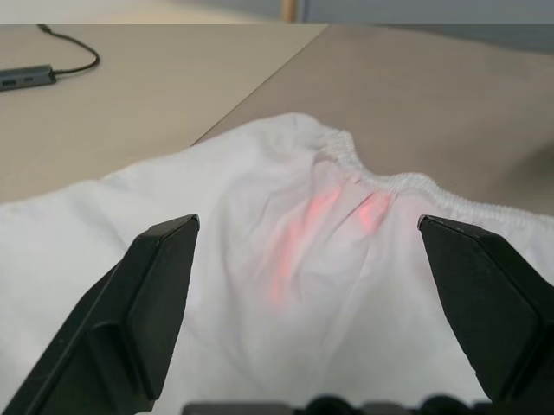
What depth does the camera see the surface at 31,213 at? 22.9 centimetres.
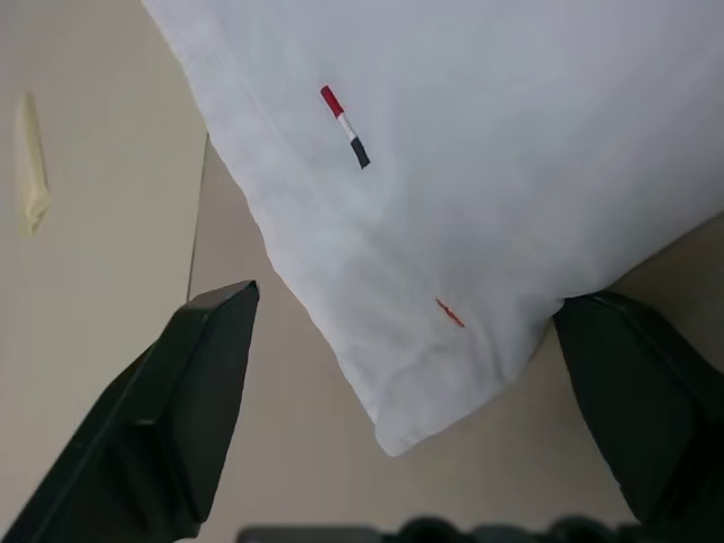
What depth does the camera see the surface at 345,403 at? 13.1 centimetres.
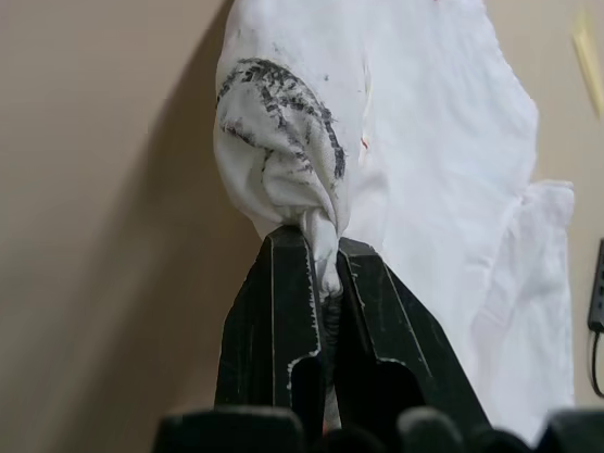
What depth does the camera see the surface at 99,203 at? 12.4 centimetres.
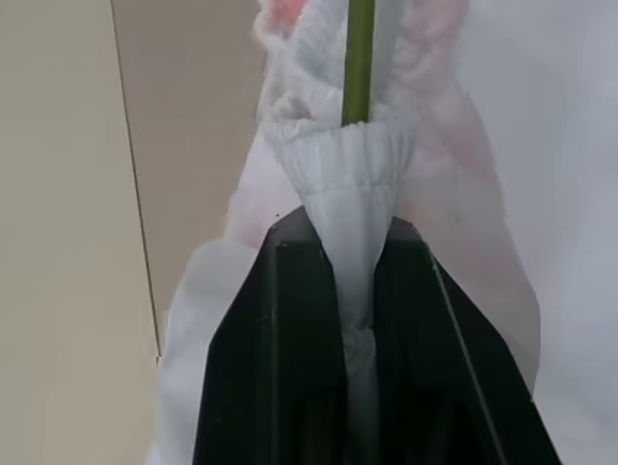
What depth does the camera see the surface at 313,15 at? 8.7 centimetres.
